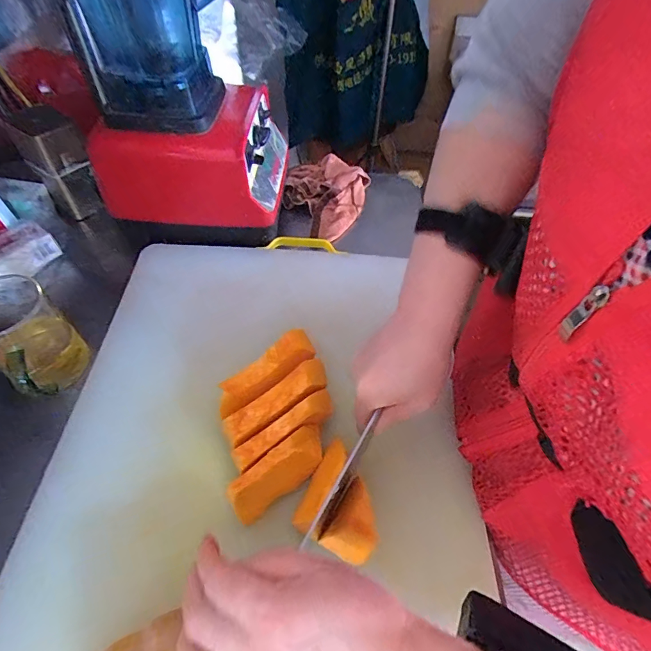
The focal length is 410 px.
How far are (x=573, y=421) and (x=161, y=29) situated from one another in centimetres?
56.9

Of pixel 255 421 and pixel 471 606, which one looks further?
pixel 255 421

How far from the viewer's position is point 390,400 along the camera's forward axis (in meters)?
0.322

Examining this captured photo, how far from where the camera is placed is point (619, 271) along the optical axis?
164 mm

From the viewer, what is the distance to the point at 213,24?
1.915 ft

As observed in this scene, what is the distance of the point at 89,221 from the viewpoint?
633 millimetres

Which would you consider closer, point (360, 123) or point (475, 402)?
point (475, 402)

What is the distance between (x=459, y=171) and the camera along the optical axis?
0.984 feet

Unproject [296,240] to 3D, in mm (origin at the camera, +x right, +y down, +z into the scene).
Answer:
(-42, -122, 589)

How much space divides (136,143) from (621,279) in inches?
19.27

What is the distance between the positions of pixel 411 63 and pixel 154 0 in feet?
2.517

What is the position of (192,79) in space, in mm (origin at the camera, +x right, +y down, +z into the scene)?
(-154, -285, 476)

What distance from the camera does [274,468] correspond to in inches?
13.48

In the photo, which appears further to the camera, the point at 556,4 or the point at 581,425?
the point at 556,4

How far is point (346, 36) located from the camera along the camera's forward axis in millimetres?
854

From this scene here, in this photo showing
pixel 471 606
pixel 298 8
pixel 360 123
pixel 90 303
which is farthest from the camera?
pixel 360 123

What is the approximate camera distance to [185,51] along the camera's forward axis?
50.7 centimetres

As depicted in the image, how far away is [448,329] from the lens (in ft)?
1.041

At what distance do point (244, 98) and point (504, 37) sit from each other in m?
0.411

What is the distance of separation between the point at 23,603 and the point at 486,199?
0.483 meters

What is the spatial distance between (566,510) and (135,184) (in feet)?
1.812

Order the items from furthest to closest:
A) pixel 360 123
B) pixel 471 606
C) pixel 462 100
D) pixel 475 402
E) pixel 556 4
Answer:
1. pixel 360 123
2. pixel 475 402
3. pixel 462 100
4. pixel 471 606
5. pixel 556 4

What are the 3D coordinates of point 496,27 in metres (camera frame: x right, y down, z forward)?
(0.112, -0.195, 0.269)
